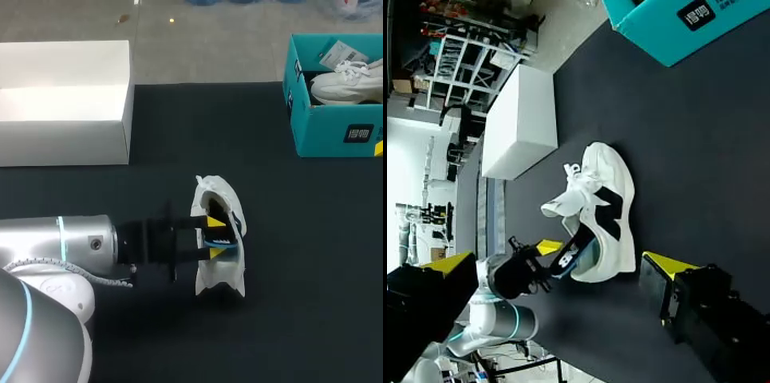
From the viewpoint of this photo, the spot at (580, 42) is 203.1 cm away.
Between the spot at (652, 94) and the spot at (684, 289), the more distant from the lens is the spot at (652, 94).
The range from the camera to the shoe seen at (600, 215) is 40.8 cm.
